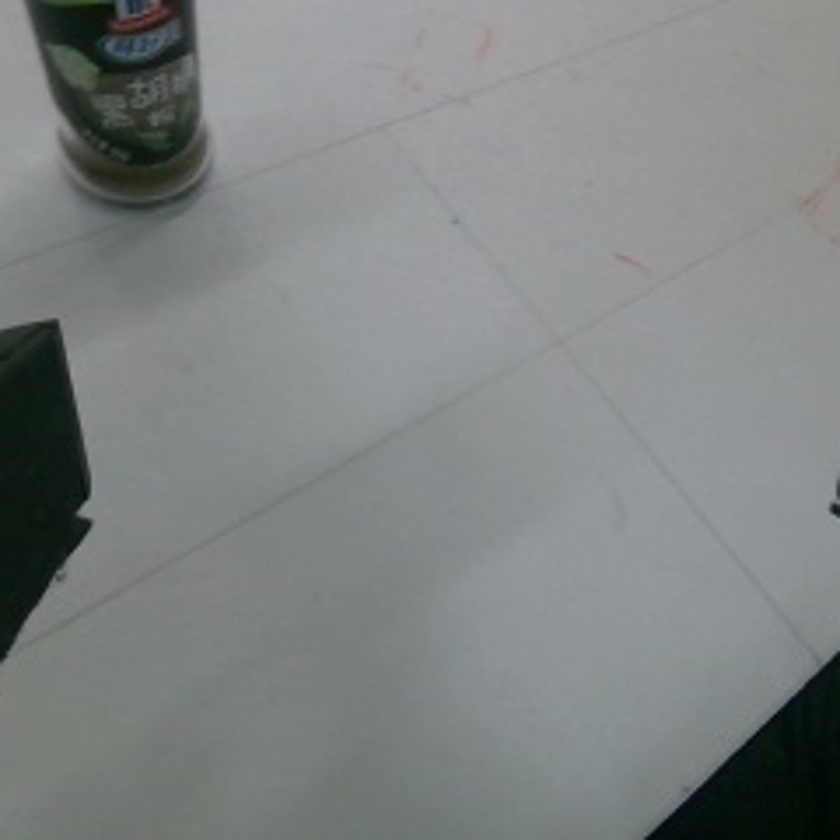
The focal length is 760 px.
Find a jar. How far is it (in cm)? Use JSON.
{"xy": [120, 96], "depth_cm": 17.7}
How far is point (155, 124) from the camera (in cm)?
18.9
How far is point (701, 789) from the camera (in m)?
0.17
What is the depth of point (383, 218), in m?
0.23
